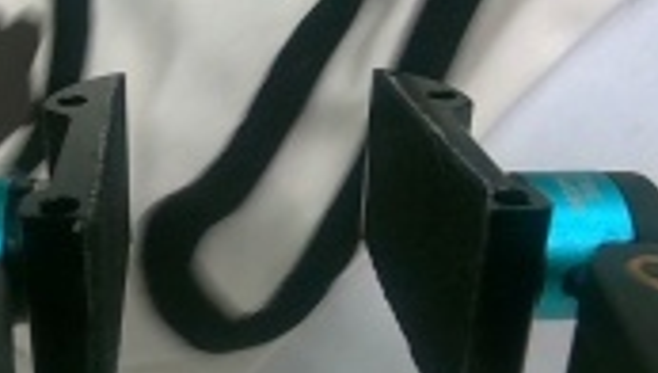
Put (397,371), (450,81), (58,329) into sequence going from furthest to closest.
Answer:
(450,81)
(397,371)
(58,329)

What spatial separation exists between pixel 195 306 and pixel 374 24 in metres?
0.062

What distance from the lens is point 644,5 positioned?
162mm

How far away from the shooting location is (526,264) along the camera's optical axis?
8.2cm

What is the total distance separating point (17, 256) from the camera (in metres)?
0.078

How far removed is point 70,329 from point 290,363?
62 mm

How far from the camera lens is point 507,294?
8.3 centimetres

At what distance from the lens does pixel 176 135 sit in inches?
5.92

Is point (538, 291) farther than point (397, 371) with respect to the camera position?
No

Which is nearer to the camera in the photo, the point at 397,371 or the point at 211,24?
the point at 397,371

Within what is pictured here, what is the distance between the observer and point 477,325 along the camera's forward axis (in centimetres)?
8.4

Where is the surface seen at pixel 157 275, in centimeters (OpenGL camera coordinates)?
(-2.9, -1.5, -13.9)

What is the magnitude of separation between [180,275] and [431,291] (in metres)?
0.058

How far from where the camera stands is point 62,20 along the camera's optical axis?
0.529ft

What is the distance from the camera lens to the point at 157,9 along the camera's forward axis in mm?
162

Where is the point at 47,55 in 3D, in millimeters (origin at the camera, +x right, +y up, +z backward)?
(-56, 26, -158)

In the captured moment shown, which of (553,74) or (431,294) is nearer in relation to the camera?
(431,294)

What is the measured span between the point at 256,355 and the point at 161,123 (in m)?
0.047

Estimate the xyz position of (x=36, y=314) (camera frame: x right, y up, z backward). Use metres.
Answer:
(-0.027, -0.012, -0.075)

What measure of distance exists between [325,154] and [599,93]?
0.159ft

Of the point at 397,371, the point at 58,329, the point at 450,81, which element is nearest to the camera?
the point at 58,329

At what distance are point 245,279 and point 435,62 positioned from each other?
5.1 cm

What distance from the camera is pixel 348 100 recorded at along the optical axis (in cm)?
15.2
